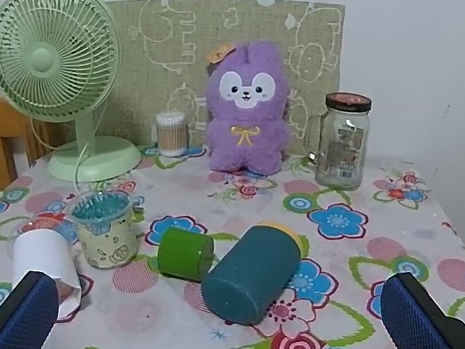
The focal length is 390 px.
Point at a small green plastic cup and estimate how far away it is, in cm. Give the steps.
Location: (184, 254)
Edges: (180, 279), (191, 231)
Size in pixels = √((191 − 180)² + (279 − 231)²) = 49 px
Physical size ≈ 5.3 cm
Depth = focal length × physical size ÷ size in pixels = 390 × 5.3 ÷ 49 = 42.2 cm
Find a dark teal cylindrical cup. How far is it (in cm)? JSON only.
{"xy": [252, 274], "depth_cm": 34.2}
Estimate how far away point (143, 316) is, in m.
0.356
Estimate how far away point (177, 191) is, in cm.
59.4
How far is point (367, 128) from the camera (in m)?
0.564
